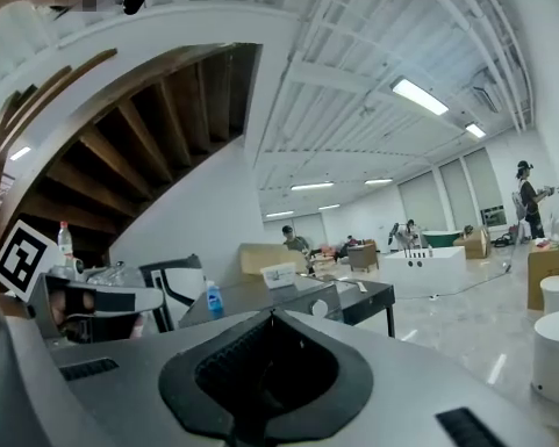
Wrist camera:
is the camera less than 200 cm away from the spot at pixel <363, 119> No.
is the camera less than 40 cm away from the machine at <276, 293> No.
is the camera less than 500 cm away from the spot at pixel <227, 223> Yes.
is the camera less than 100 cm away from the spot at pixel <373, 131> No.
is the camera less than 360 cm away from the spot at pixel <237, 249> Yes.
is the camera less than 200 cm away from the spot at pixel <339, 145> No.
